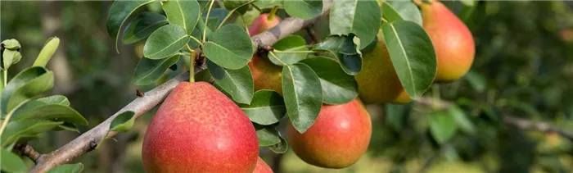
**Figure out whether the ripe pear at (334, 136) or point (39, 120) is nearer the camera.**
point (39, 120)

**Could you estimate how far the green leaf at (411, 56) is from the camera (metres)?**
about 0.967 metres

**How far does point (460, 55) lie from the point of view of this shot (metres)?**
about 1.090 metres

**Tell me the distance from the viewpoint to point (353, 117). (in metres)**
about 0.998 metres

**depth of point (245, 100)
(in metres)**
about 0.868 metres

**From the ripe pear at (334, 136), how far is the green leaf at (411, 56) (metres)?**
about 0.099 metres

